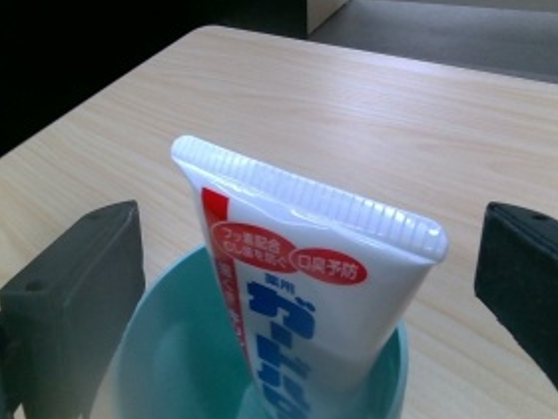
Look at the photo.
Prompt: the white toothpaste tube near (317, 288) vs the surface at (475, 230), which is further away
Response: surface at (475, 230)

Prompt: If I'm looking through this camera, how far away is the surface at (172, 272) (centimetres)? Just the number.
Response: 15.2

Prompt: Depth to the surface at (539, 318), please. In centimetres, please. Just the number.
Response: 8.1

Prompt: i need the depth for the surface at (202, 126)
In centimetres, please. Just the number.
Response: 39.0

Prompt: Could you estimate how far the surface at (162, 388) is from the camera (centimetres)? Just the number.
Response: 15.0

Prompt: What is the depth value of the surface at (535, 46) (centimetres)? Just the number.
Response: 129.9

Prompt: Need depth of the surface at (188, 352) from the camera. In centimetres, please. Just the number.
Response: 16.8

